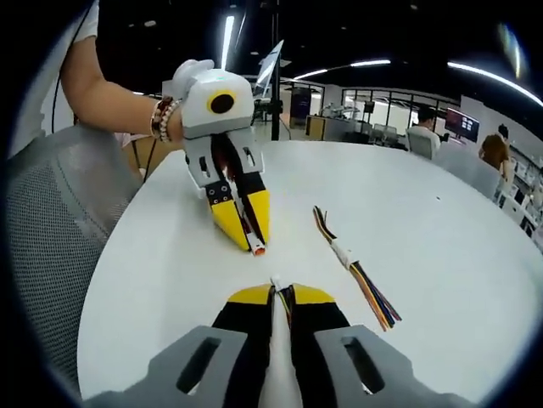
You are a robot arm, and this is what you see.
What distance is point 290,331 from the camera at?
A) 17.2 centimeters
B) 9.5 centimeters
B
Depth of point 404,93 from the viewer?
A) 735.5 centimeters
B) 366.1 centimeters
B
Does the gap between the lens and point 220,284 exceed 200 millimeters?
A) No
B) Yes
A
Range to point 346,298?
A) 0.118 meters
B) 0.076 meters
A
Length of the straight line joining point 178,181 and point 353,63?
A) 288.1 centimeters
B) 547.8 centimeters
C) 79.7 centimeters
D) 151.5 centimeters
B
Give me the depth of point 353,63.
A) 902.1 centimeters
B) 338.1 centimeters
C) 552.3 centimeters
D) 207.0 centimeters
B
